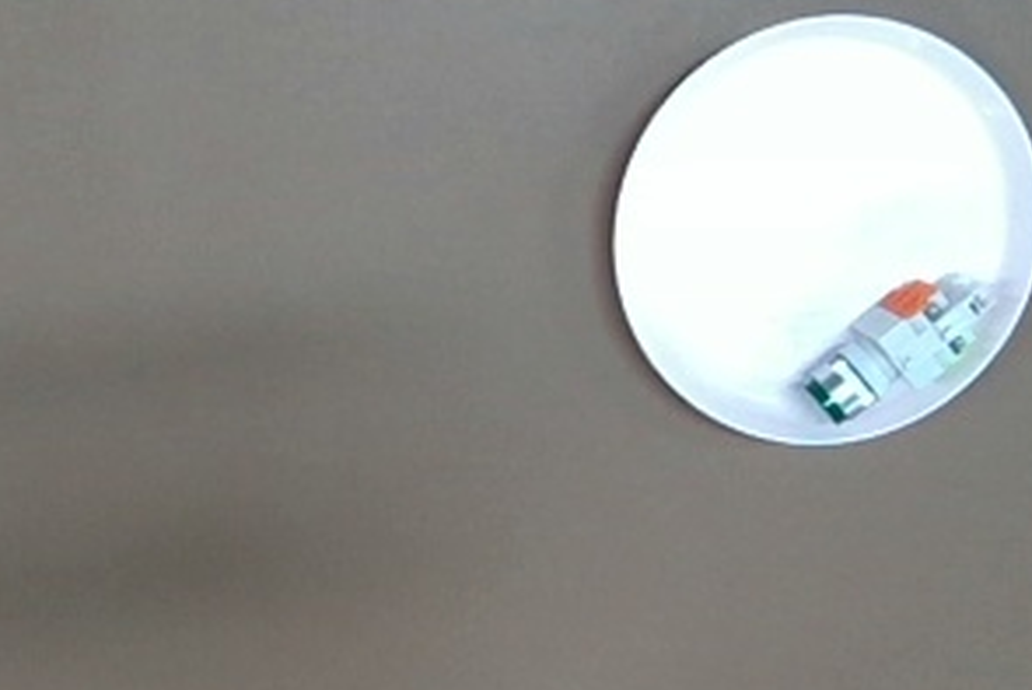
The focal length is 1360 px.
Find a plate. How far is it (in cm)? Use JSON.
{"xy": [834, 159], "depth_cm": 58.7}
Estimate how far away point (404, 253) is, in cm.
60.4
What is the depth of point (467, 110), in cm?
59.0
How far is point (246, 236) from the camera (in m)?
0.603
